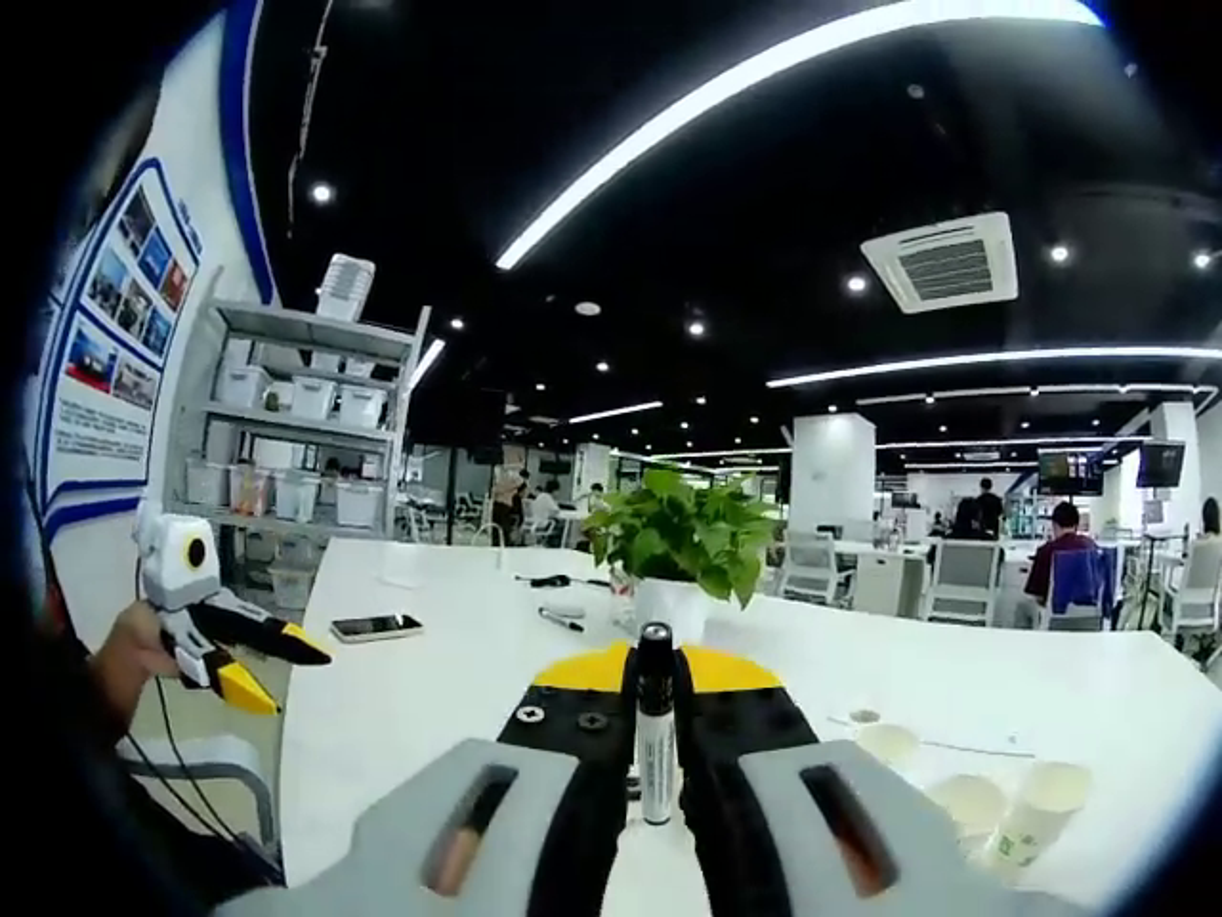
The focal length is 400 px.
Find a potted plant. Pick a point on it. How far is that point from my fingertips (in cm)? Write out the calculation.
Where the fingertips would meet: at (674, 631), depth ≈ 12.8 cm
Potted plant: at (690, 545), depth ≈ 66.0 cm
Forward = object depth - fingertip depth = 66.0 - 12.8 = 53.2 cm
Right of the fingertips ≈ 7.1 cm
Down from the fingertips ≈ 7.6 cm
Straight-line distance = √(forward² + right² + down²) = √(53.2² + 7.1² + 7.6²) = 54.2 cm
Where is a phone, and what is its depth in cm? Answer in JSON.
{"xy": [388, 625], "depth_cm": 53.7}
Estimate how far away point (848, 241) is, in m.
2.13
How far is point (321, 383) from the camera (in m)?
1.70
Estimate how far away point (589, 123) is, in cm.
146.6
